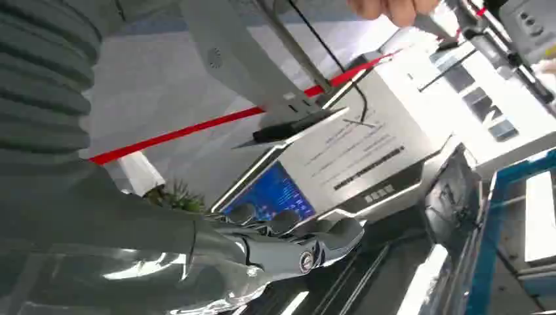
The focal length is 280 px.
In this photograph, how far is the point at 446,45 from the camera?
2.891 m

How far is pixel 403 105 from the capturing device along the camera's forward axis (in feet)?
16.357

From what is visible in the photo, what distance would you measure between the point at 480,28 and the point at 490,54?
15.9cm

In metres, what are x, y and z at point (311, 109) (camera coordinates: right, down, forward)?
(0.145, -0.214, 1.228)

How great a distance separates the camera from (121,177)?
292.2 centimetres

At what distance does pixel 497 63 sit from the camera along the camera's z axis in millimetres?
1602

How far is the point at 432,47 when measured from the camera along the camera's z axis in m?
3.078

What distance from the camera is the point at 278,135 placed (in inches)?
45.22

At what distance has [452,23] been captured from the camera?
9.202 ft

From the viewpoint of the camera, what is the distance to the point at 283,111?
116.2 centimetres

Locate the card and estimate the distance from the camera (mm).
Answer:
(429, 24), 2932 mm

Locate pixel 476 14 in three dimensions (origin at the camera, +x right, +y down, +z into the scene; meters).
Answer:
(1.124, -0.821, 1.593)
